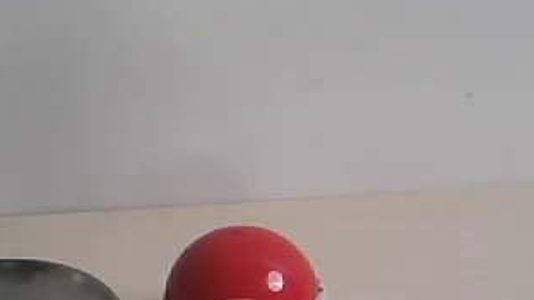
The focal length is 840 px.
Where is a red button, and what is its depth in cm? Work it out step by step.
Position in the image: (243, 282)
Endpoints: (166, 282), (317, 282)
Apparent span = 317 − 166 = 151 px
Actual span ≈ 8.7 cm
Depth = focal length × actual span ÷ apparent span = 840 × 8.7 ÷ 151 = 48.4 cm
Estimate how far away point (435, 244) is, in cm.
61.1
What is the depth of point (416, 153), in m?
0.681
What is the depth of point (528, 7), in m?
0.618
